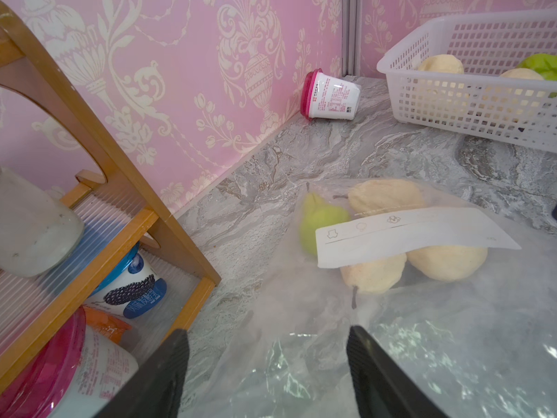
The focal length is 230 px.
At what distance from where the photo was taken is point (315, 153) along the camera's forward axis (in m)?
0.474

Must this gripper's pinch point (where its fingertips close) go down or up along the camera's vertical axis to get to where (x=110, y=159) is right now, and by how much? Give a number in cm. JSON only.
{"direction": "up", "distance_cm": 8.4}

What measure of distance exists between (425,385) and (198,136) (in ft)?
1.517

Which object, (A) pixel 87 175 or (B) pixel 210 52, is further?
(B) pixel 210 52

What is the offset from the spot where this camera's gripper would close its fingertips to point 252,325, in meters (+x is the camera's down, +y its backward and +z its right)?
(0.085, -0.194, -0.029)

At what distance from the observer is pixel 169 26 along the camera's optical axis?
0.341m

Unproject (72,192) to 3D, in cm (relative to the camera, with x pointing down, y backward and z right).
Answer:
(-1.8, -26.3, -24.1)

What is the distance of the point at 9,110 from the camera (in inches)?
10.22

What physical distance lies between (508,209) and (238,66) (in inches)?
18.71

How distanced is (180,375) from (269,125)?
0.544m

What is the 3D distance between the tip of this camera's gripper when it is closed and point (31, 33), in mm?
191

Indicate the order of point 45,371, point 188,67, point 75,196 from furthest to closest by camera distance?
point 188,67 → point 75,196 → point 45,371

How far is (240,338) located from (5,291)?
226 mm

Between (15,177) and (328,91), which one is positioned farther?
(328,91)

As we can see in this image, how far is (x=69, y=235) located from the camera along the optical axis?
0.203 metres

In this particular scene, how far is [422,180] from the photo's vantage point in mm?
376

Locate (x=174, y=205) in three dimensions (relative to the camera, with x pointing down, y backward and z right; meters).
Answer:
(-0.006, -0.466, -0.210)

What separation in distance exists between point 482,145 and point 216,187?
1.539 feet

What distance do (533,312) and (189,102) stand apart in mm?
518

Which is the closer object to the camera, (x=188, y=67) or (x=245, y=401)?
(x=245, y=401)

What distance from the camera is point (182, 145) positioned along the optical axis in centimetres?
43.0

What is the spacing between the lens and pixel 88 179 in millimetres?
243

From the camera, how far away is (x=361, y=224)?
21.8 centimetres

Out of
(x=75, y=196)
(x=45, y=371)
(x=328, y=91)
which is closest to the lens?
(x=45, y=371)

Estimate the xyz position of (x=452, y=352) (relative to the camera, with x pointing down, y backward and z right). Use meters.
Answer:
(0.130, -0.237, 0.168)

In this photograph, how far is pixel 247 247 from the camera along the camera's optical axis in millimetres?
365

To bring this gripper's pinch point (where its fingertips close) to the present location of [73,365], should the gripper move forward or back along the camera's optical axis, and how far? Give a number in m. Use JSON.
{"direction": "forward", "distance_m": 0.083}
